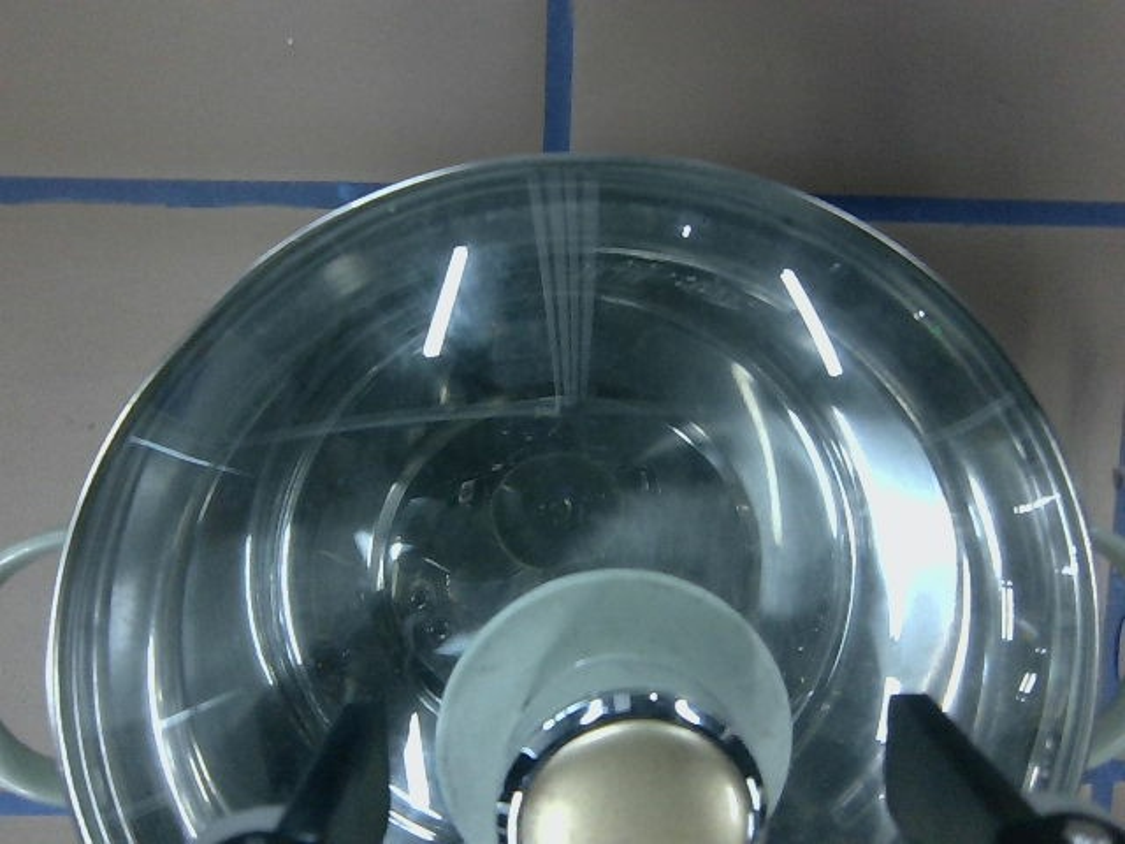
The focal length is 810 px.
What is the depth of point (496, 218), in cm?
19.1
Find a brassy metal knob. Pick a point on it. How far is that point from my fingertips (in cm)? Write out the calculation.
Where the fingertips would meet: pixel (630, 716), depth ~ 16.0 cm
Brassy metal knob: pixel (631, 800), depth ~ 13.2 cm
Forward = object depth - fingertip depth = 13.2 - 16.0 = -2.8 cm
Right of the fingertips ~ -0.2 cm
Down from the fingertips ~ 0.3 cm
Straight-line distance = sqrt(forward**2 + right**2 + down**2) = sqrt((-2.8)**2 + (-0.2)**2 + 0.3**2) = 2.8 cm
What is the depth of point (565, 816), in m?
0.132
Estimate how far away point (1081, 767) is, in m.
0.198
